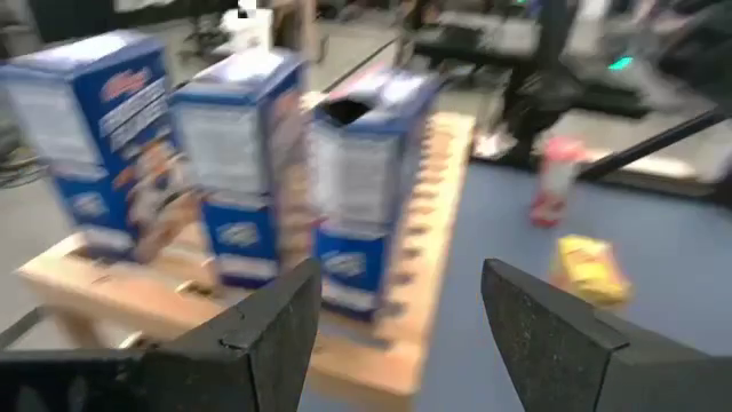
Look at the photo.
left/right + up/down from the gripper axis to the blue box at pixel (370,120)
1.0 cm left; 3.9 cm up

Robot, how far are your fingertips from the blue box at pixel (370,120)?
around 6.2 cm

